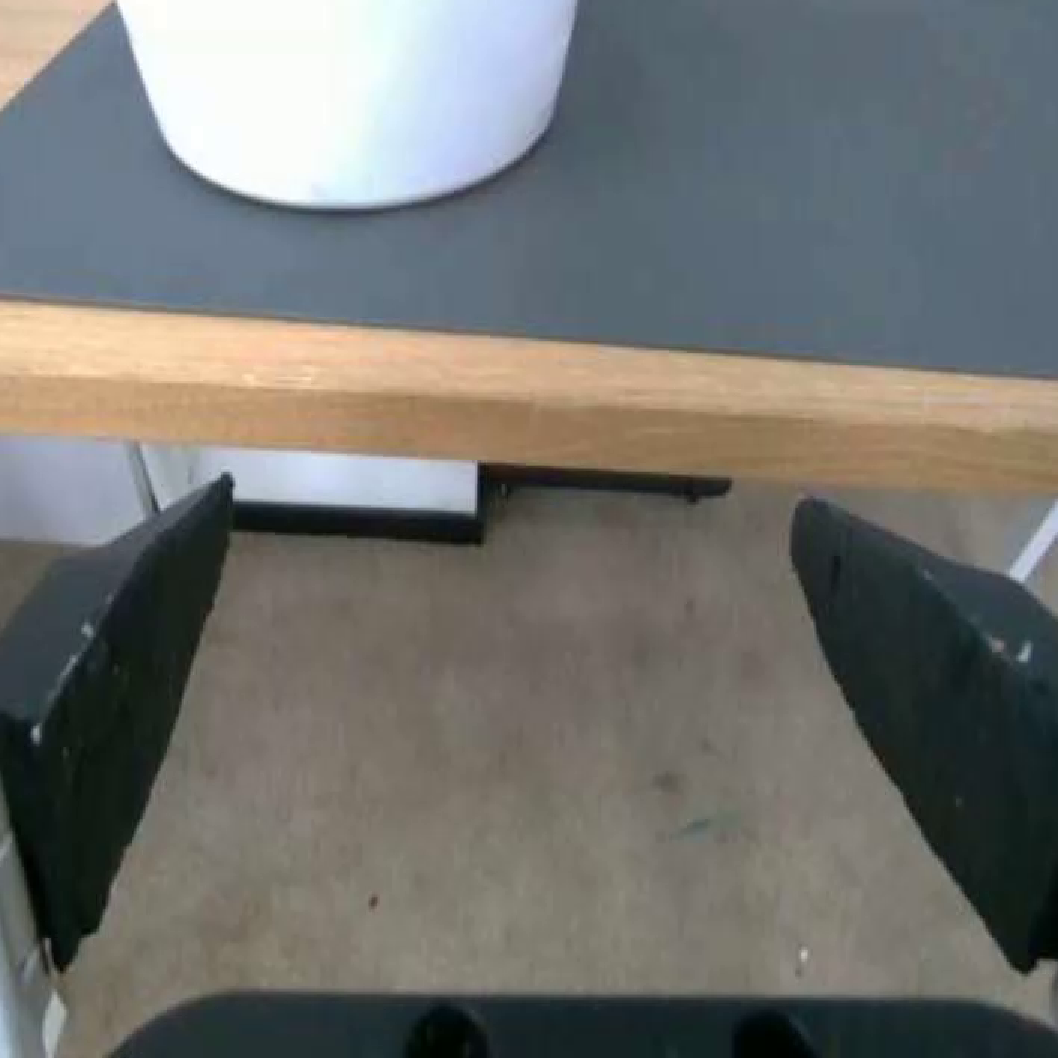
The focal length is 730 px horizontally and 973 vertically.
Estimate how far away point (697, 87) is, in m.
0.36
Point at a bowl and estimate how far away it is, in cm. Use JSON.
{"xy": [350, 85], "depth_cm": 27.7}
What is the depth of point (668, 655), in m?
1.13
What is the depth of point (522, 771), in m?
1.02
